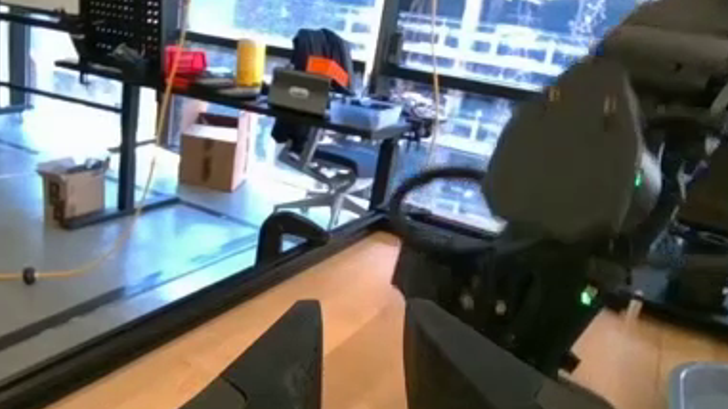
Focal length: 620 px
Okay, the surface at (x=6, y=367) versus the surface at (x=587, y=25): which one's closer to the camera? surface at (x=6, y=367)
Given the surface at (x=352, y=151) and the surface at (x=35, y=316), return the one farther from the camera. surface at (x=352, y=151)
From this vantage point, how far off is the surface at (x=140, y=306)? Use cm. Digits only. 214
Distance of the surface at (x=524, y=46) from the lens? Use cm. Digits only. 310
